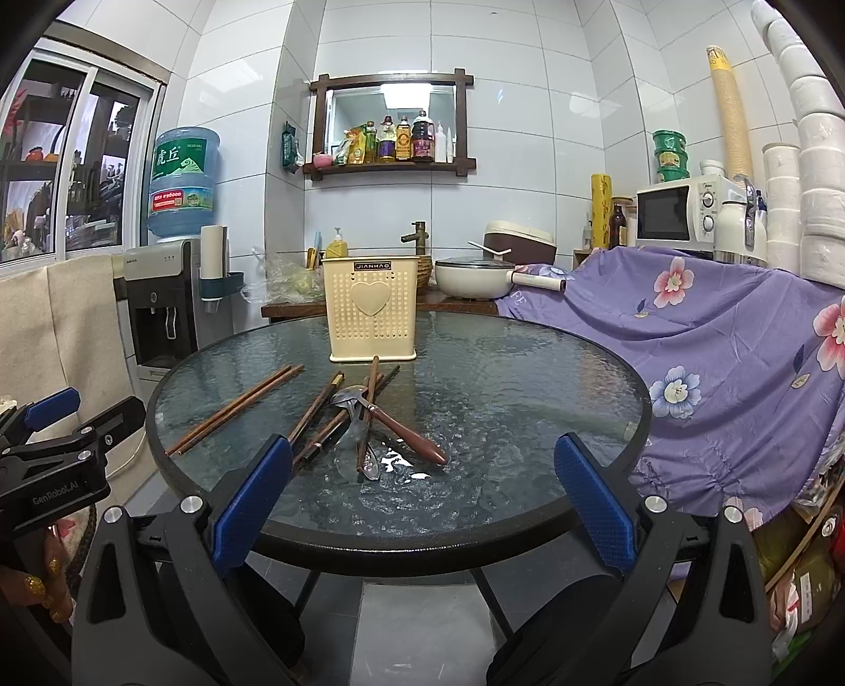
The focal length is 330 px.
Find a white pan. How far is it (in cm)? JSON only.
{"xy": [476, 279], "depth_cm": 101.7}
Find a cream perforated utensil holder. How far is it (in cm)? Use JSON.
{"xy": [371, 294], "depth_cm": 46.5}
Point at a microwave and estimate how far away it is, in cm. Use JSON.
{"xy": [676, 212], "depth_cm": 77.5}
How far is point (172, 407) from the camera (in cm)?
31.2
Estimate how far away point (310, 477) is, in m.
0.228
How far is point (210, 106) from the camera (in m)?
0.857
